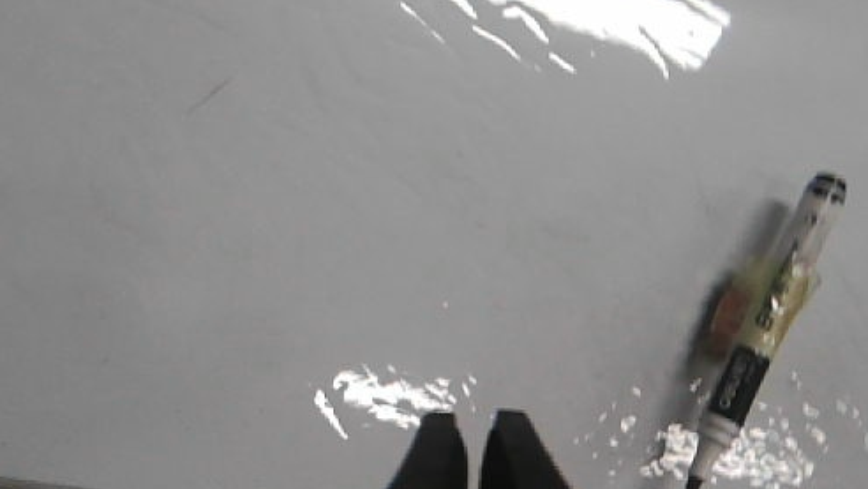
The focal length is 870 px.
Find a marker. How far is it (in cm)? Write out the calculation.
Position in the image: (782, 281)
Opposite edges: (698, 439), (836, 176)
Apparent span = sqrt((836 - 698)**2 + (439 - 176)**2) = 297 px
Physical span ~ 11.1 cm
Depth = focal length * physical span / apparent span = 870 * 11.1 / 297 = 32.5 cm
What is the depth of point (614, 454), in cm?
31.9
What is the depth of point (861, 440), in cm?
35.5
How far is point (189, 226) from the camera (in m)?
0.274
